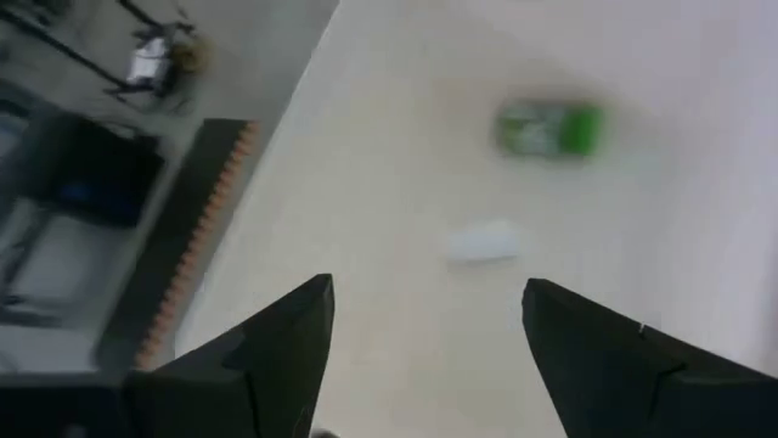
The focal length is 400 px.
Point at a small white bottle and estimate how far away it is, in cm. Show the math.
Position in the image: (484, 243)
Opposite edges: (446, 245), (521, 237)
Apparent size = √((521 − 446)² + (245 − 237)²) = 75 px
Physical size ≈ 8.3 cm
Distance = focal length × physical size / apparent size = 400 × 8.3 / 75 = 44.3 cm
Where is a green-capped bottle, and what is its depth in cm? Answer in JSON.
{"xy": [550, 128], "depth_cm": 40.6}
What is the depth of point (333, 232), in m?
0.534
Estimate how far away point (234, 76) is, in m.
2.425
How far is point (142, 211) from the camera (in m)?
2.321
